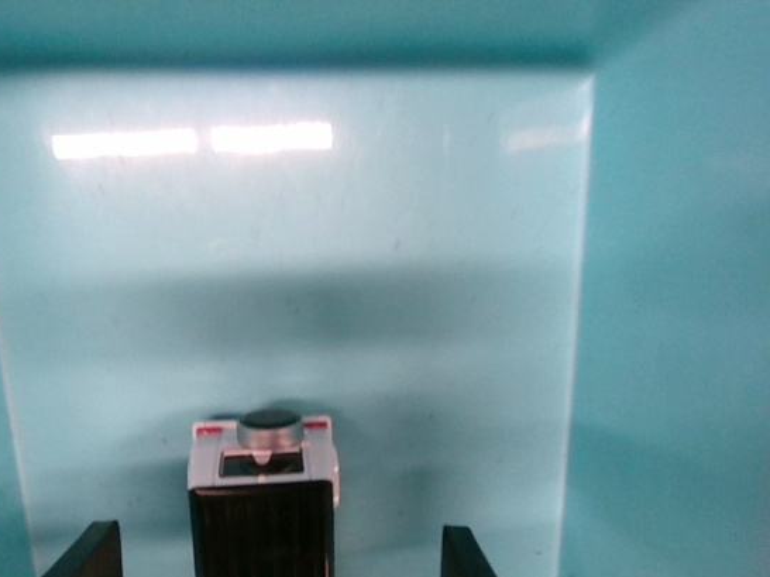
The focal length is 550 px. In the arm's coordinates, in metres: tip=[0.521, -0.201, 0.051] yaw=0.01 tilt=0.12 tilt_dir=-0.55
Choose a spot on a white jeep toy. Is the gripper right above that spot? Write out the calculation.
White jeep toy: pixel (265, 563)
Where the gripper would land: (286, 539)
Offset right in the picture: about -0.006 m
Offset up in the picture: about -0.007 m
Picture right, in the arm's axes = (cos(yaw), sin(yaw)) = (cos(0.01), sin(0.01)) = (1.000, 0.010)
Picture up, in the arm's axes = (-sin(yaw), cos(yaw)) = (-0.010, 1.000)
Move = offset right * picture right + offset up * picture up = -0.006 * (1.000, 0.010) + (-0.007) * (-0.010, 1.000) = (-0.006, -0.007) m
Target = tip + move = (0.521, -0.201) + (-0.006, -0.007) = (0.515, -0.208) m
Length of the move = sqrt((-0.006)^2 + (-0.007)^2) = 0.009 m
Lined up (within 0.02 m)? 0.009 < 0.02, so yes
